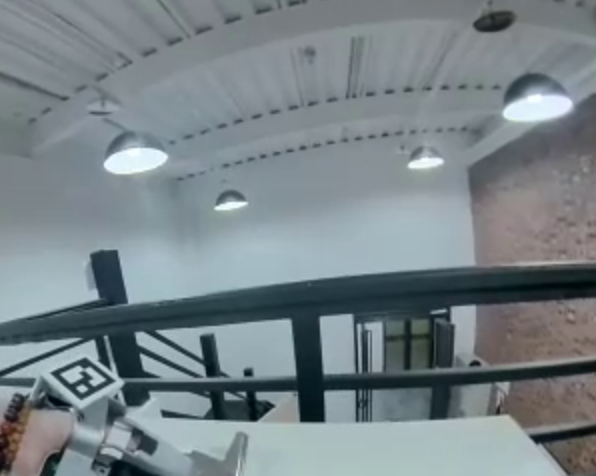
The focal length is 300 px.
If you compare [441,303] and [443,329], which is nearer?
[441,303]

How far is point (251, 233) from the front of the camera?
6120mm

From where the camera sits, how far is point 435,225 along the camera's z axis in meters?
5.912

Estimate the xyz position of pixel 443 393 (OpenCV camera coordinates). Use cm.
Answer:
(312.4, 288.0, 567.8)

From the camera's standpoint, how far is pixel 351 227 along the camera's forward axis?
19.675 feet

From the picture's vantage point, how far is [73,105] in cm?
252.8

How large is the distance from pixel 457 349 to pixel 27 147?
7.590 m

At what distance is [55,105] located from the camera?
2540mm

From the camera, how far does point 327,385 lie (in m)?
0.641

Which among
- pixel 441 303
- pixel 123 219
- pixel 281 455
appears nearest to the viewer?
pixel 281 455

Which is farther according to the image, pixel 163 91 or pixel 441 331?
pixel 441 331

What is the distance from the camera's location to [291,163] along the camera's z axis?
6093 mm

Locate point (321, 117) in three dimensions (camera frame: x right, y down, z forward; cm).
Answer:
(34.3, -162.1, 431.7)

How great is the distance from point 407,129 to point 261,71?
3.259 m

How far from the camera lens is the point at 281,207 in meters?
6.095

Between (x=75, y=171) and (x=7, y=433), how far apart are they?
13.696 ft

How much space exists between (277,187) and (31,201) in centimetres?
429.6

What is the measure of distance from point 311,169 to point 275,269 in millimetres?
2011

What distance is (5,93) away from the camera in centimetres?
199.1

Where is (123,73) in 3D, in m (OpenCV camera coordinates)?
(-1.435, -1.607, 2.483)

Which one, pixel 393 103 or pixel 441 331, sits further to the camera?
pixel 441 331

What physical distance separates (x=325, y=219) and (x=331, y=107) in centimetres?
222.3

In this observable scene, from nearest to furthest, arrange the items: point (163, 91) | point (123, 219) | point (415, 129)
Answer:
point (163, 91)
point (123, 219)
point (415, 129)
